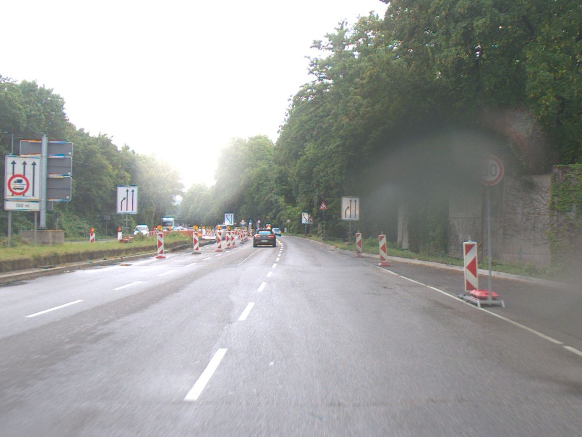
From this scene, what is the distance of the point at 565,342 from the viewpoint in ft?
34.0

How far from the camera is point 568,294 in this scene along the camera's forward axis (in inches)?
704

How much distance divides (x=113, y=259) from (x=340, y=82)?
31283mm

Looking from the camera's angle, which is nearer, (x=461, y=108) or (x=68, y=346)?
(x=68, y=346)

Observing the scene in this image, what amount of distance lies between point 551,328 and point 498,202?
23.9 metres

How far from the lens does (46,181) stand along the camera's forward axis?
3383 centimetres

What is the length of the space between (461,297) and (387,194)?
5320 centimetres

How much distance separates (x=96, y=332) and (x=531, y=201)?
22.6 metres

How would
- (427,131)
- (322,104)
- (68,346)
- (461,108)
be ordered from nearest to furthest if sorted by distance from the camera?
(68,346), (427,131), (461,108), (322,104)

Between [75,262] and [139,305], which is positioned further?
[75,262]

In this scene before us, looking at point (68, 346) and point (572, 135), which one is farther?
point (572, 135)

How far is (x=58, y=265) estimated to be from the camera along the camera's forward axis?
2781 cm

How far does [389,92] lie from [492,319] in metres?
23.5

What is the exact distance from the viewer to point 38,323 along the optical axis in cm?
1221

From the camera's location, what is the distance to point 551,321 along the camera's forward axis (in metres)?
12.9

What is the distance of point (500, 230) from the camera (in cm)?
3477

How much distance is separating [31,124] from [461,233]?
2175 inches

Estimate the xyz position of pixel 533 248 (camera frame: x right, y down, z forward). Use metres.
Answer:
(9.69, 1.14, 29.72)

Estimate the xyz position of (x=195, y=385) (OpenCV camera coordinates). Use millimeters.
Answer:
(-930, 1558, 7513)

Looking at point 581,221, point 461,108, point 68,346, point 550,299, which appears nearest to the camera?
point 68,346

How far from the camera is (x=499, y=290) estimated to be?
19039mm

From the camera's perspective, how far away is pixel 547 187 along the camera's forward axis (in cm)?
2926

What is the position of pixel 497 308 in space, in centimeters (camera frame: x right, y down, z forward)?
(415, 173, 1497)
